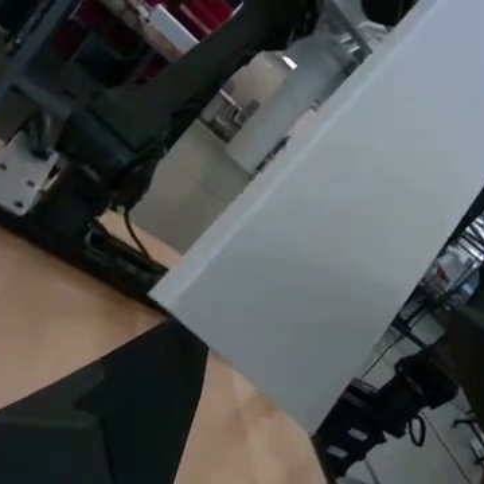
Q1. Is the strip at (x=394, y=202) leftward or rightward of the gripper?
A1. Right.

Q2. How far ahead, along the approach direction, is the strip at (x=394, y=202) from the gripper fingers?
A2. 10 millimetres.

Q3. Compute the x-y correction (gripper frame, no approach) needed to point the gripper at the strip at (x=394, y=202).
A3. 16 millimetres right, 28 millimetres up.

